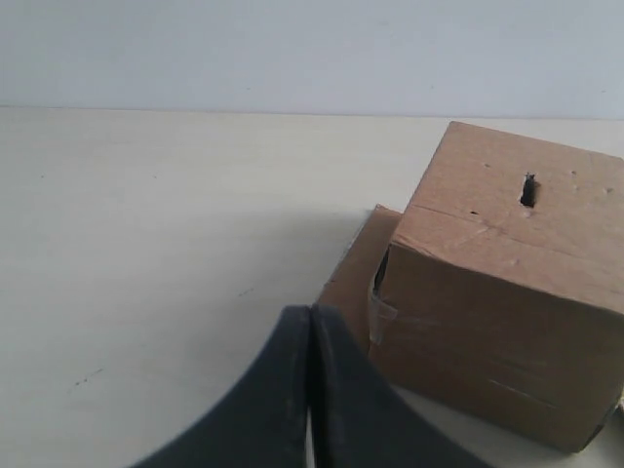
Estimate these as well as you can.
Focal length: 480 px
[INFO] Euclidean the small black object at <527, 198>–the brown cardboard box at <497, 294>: 9.8 centimetres.
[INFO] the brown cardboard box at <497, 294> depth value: 24.9 centimetres.
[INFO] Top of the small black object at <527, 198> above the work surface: 10.8 centimetres.
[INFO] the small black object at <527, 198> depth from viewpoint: 31.8 centimetres.
